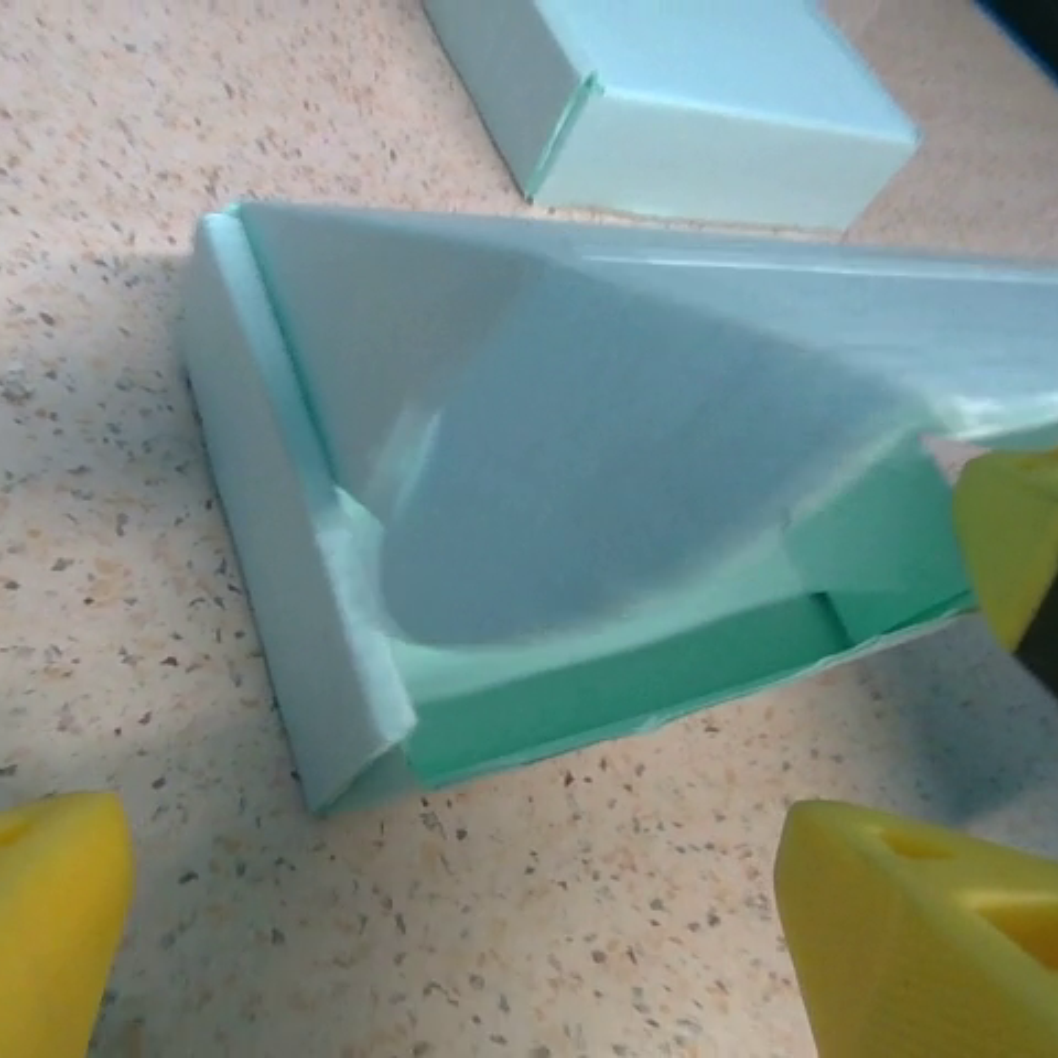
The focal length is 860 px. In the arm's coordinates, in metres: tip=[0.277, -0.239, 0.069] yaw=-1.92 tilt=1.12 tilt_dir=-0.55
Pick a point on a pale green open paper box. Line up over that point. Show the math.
Pale green open paper box: pixel (618, 530)
Spot straight below the gripper: (313, 931)
Error right in the picture ≈ 0.001 m
Error up in the picture ≈ 0.018 m
Picture right, in the arm's axes = (cos(yaw), sin(yaw)) = (cos(-1.92), sin(-1.92)) = (-0.342, -0.940)
Picture up, in the arm's axes = (-sin(yaw), cos(yaw)) = (0.940, -0.342)
Move = error right · picture right + error up · picture up = 0.001 · (-0.342, -0.940) + 0.018 · (0.940, -0.342) = (0.017, -0.007) m
New position = tip + move = (0.277, -0.239) + (0.017, -0.007) = (0.294, -0.246) m
Distance to move = √(0.017² + (-0.007)²) = 0.018 m
Lined up already (within 0.02 m)? 0.018 < 0.02, so yes
